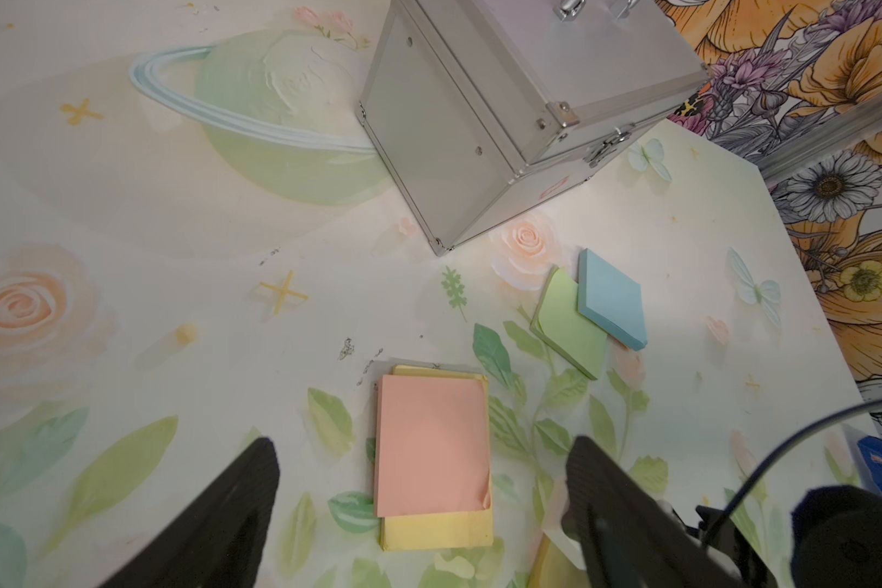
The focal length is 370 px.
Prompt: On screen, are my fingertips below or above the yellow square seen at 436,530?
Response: Above

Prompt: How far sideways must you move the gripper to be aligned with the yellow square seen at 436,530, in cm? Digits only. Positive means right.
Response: +0.6

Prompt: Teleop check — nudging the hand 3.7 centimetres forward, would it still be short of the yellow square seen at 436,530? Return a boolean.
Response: True

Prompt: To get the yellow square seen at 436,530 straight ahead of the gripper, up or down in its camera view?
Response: down

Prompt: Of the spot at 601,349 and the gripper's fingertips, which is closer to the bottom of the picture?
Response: The gripper's fingertips

